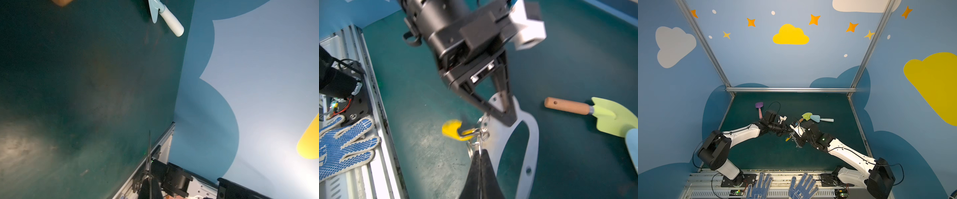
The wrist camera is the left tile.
The distance between the lens and the light blue trowel @ (164, 11) is 278 millimetres.
The depth gap between the spot at (6, 25) and the farther spot at (247, 40) is 433 millimetres.
From the lens, the spot at (184, 42) is about 516 millimetres away.
The range from the camera to the spot at (110, 150) is 227 millimetres.
The distance from the camera to the spot at (40, 86) minus the distance to the spot at (5, 28) comes out to 23 millimetres.
The camera is separated from the spot at (287, 24) by 476 millimetres.
